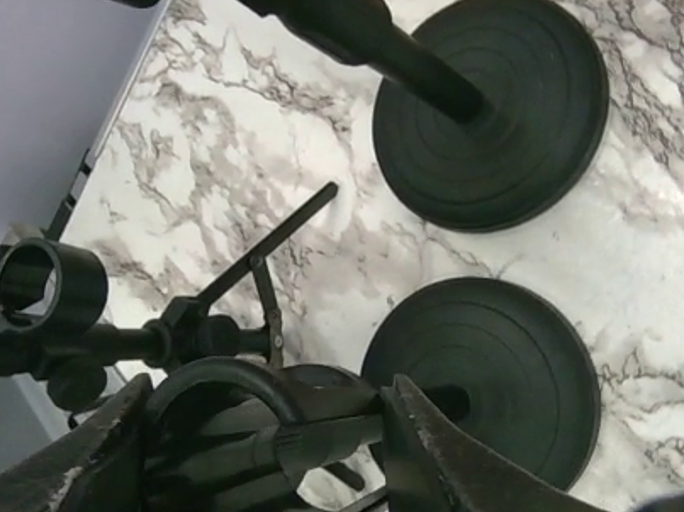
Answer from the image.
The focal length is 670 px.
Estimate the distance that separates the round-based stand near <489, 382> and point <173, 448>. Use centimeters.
19.8 cm
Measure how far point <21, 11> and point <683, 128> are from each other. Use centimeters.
40.8 cm
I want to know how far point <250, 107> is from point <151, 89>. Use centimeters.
9.6 cm
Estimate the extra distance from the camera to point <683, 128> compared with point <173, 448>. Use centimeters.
16.1 cm
